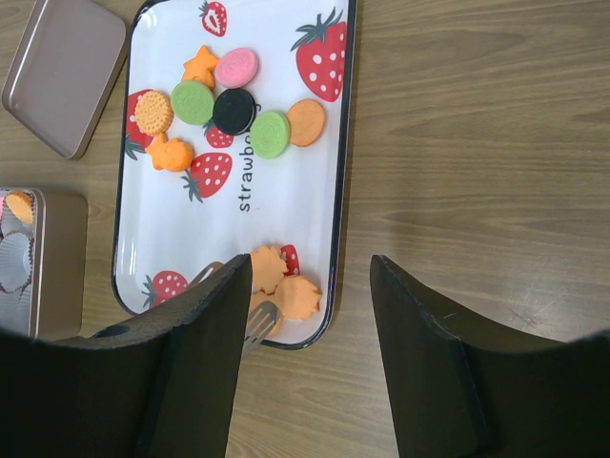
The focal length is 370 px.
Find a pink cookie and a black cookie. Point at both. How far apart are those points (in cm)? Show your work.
Pink cookie: pixel (238, 66), depth ≈ 36.0 cm
Black cookie: pixel (233, 114), depth ≈ 36.2 cm
Gap in the image plane ≈ 4.7 cm
Depth gap = 36.2 − 36.0 = 0.2 cm
Distance = √(gap in the image plane² + depth gap²) = √(4.7² + 0.2²) = 4.7 cm
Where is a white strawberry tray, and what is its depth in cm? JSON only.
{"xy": [181, 221], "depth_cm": 39.7}
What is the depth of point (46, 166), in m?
0.49
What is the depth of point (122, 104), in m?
0.44
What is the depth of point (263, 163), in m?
0.36
